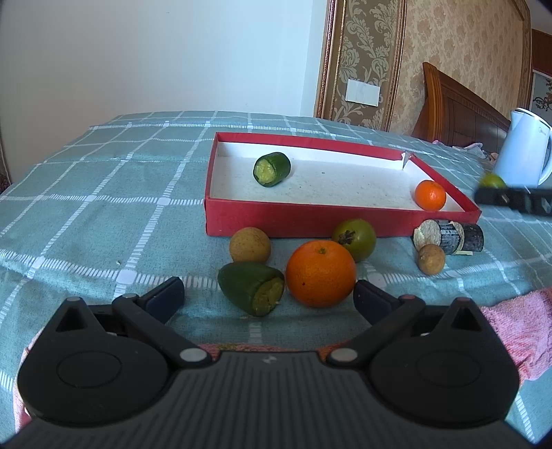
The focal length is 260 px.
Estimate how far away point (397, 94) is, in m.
0.99
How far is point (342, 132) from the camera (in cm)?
57.1
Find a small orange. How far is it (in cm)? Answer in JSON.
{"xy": [430, 195], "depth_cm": 26.1}
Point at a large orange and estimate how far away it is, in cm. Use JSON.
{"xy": [321, 270], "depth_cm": 13.7}
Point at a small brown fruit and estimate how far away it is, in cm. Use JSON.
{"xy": [430, 256], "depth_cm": 17.6}
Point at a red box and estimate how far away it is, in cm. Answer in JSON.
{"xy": [336, 181], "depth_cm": 30.9}
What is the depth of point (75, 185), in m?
0.25
